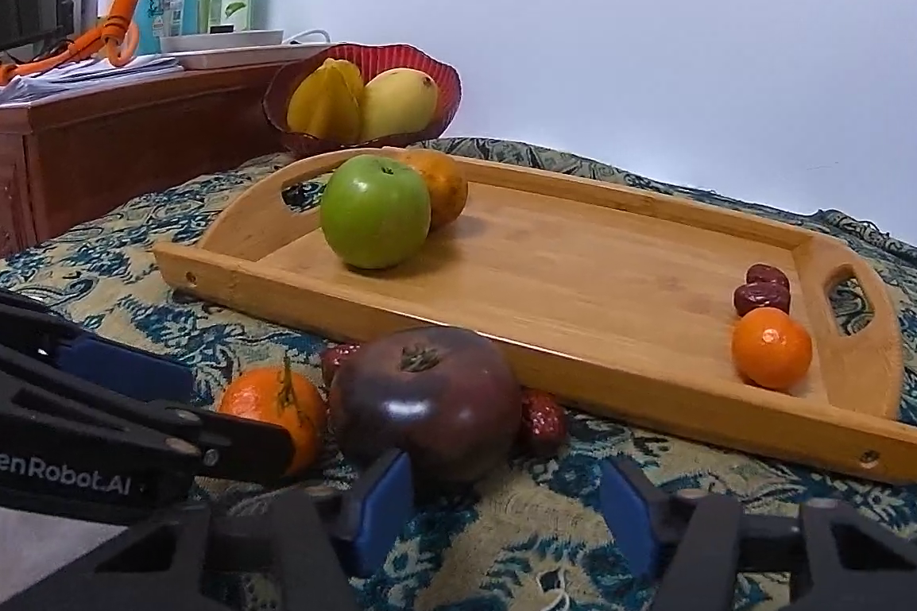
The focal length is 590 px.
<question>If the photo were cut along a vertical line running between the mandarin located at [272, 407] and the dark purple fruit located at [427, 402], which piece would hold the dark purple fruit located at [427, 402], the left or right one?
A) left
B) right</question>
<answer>B</answer>
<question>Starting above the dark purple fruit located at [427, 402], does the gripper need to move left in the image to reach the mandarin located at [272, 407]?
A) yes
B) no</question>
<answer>A</answer>
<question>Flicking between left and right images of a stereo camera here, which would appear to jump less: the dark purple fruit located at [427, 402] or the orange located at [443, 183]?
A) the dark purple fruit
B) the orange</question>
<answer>B</answer>
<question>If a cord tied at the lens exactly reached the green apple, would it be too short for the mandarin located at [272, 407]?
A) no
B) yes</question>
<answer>A</answer>
